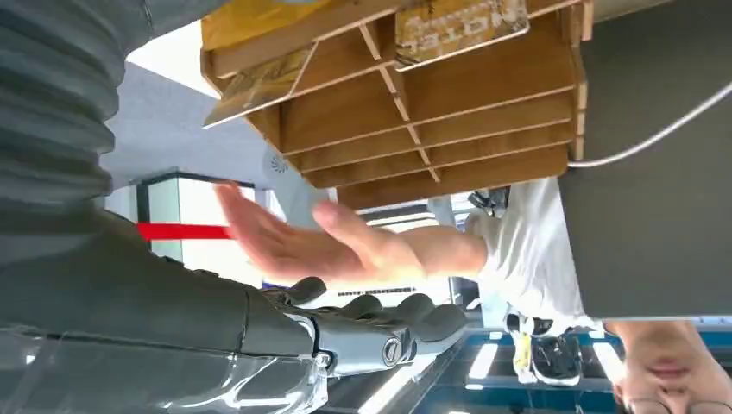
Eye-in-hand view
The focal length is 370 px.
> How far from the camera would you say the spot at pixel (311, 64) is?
237 millimetres.
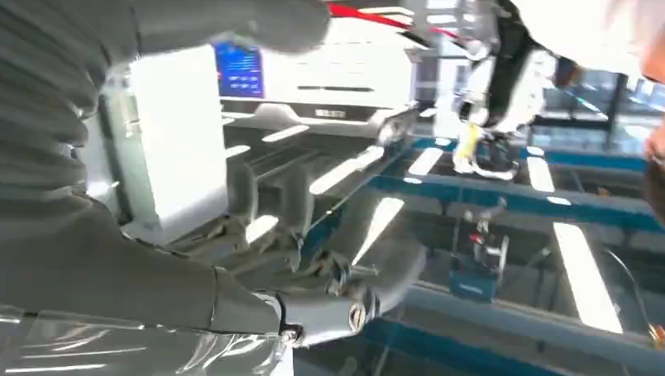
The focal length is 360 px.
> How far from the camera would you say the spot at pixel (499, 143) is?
1889 millimetres.
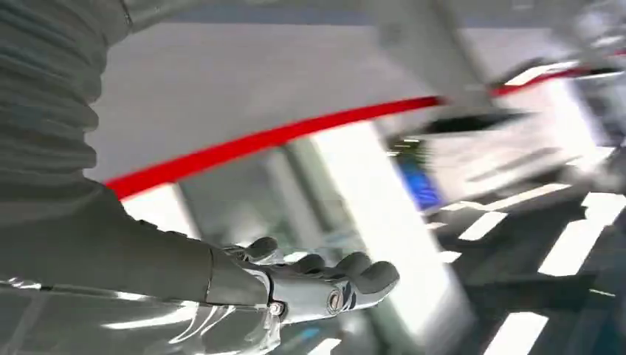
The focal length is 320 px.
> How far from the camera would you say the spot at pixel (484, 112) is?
1122 millimetres.
